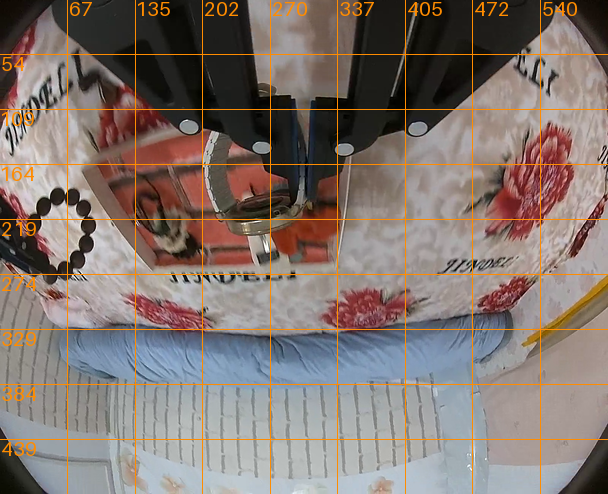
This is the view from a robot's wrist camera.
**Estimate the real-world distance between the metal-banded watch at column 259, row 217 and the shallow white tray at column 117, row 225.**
The estimated distance from the shallow white tray at column 117, row 225 to the metal-banded watch at column 259, row 217 is 302 millimetres.

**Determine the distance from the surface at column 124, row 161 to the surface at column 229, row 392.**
The surface at column 229, row 392 lies at a distance from the surface at column 124, row 161 of about 1104 millimetres.

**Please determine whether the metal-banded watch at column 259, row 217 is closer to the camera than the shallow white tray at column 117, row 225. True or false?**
True

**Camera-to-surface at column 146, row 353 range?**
The estimated depth of the surface at column 146, row 353 from the camera is 655 millimetres.

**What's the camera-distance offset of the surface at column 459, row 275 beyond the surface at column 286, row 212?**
The distance from the camera to the surface at column 459, row 275 exceeds that to the surface at column 286, row 212 by 356 millimetres.

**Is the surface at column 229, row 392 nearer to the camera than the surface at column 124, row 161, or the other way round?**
Looking at the surface at column 124, row 161 and the surface at column 229, row 392, the camera sits closer to the surface at column 124, row 161.

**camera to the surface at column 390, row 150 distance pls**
From the lens, the surface at column 390, row 150 is about 235 millimetres away.

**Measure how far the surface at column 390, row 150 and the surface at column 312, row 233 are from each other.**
The surface at column 390, row 150 and the surface at column 312, row 233 are 137 millimetres apart.

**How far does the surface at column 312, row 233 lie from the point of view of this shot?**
In camera coordinates, the surface at column 312, row 233 has a depth of 286 millimetres.

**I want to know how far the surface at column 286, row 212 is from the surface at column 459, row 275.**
The distance separating the surface at column 286, row 212 and the surface at column 459, row 275 is roughly 528 millimetres.

